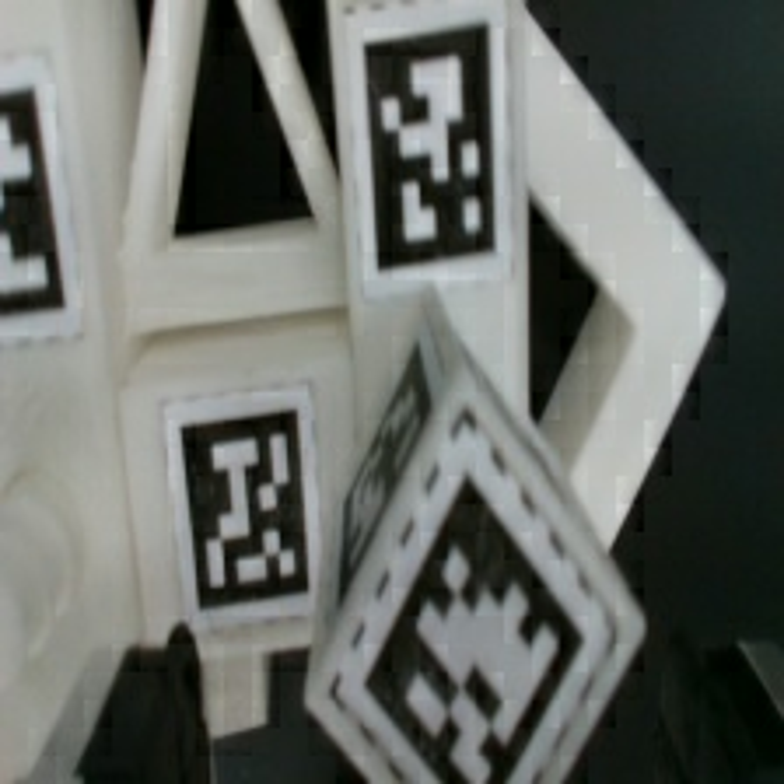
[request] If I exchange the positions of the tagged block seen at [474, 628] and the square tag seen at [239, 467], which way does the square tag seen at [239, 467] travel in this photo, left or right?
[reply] right
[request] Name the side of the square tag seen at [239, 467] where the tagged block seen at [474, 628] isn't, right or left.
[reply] left
